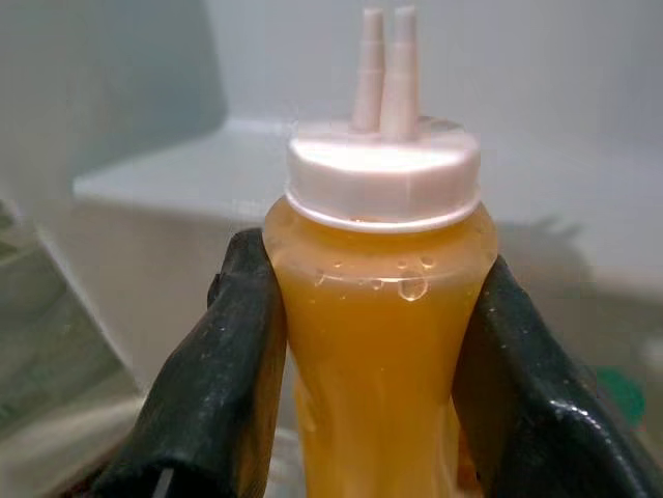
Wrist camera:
Question: What is the distance between the spot at pixel [336, 435] and the spot at pixel [460, 228], measured point to point?
[1] 49 mm
[2] 23 mm
[3] 10 mm
[4] 107 mm
Answer: 1

Question: How far are the spot at pixel [438, 217] and the spot at pixel [211, 59] from each other?
[1] 274 mm
[2] 183 mm
[3] 122 mm
Answer: 2

Question: please estimate depth for the spot at pixel [427, 226]
[1] 108 mm
[2] 37 mm
[3] 186 mm
[4] 63 mm
Answer: 4

Question: How far into the scene is the spot at pixel [232, 269], counting from the camera?
[1] 638 mm
[2] 149 mm
[3] 72 mm
[4] 309 mm
Answer: 3

Question: How far is the spot at pixel [438, 217] from where the picture was taken?
[1] 119 mm
[2] 34 mm
[3] 64 mm
Answer: 3

Question: how about the spot at pixel [86, 180], is it farther than 400 mm from the camera
[1] Yes
[2] No
Answer: 2

Question: I want to know how far the spot at pixel [460, 228] is from the camera.
[1] 68 mm
[2] 34 mm
Answer: 1

Question: I need the depth offset of the spot at pixel [211, 59] relative to the spot at pixel [336, 435], please.
[1] 56 mm
[2] 176 mm
[3] 120 mm
[4] 82 mm
Answer: 3

